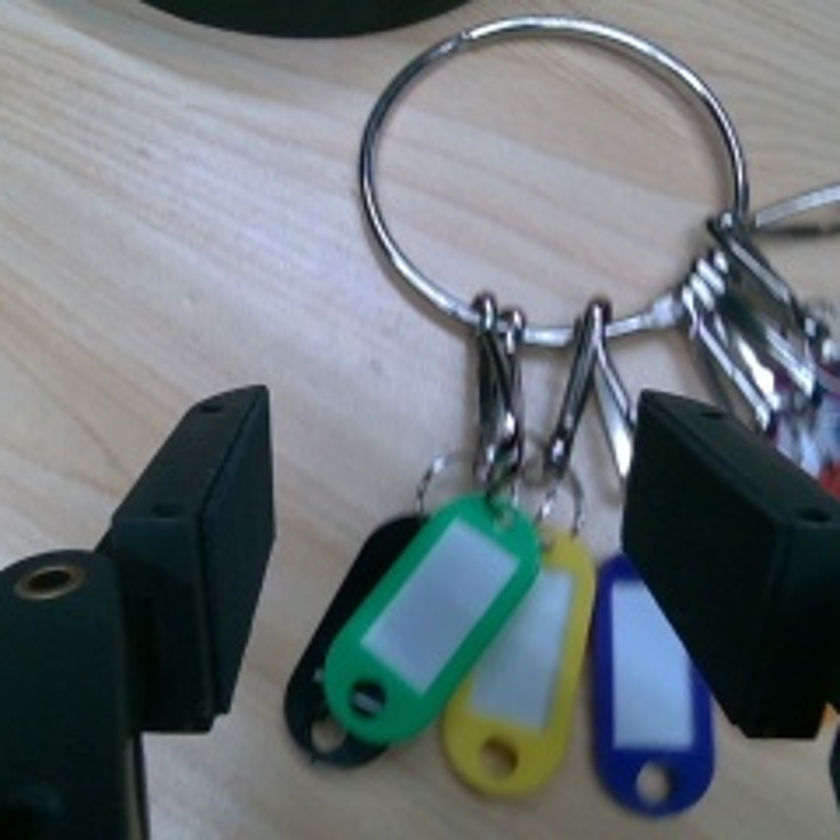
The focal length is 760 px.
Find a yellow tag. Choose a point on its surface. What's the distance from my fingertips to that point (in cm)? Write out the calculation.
Where the fingertips would meet: pixel (446, 478), depth ≈ 11.2 cm
Yellow tag: pixel (509, 712), depth ≈ 13.3 cm
Ahead = object depth − fingertip depth = 13.3 − 11.2 = 2.1 cm
Right of the fingertips ≈ 1.3 cm
Down from the fingertips ≈ 4.3 cm
Distance = √(ahead² + right² + down²) = √(2.1² + 1.3² + 4.3²) = 5.0 cm
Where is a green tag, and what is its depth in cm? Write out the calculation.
Position in the image: (421, 628)
Opposite edges: (347, 730), (513, 508)
Apparent span = √((513 − 347)² + (730 − 508)²) = 277 px
Physical span ≈ 4.7 cm
Distance from the camera = focal length × physical span ÷ apparent span = 760 × 4.7 ÷ 277 = 12.9 cm
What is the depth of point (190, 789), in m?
0.131
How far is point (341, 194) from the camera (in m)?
0.167
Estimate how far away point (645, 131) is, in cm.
17.9
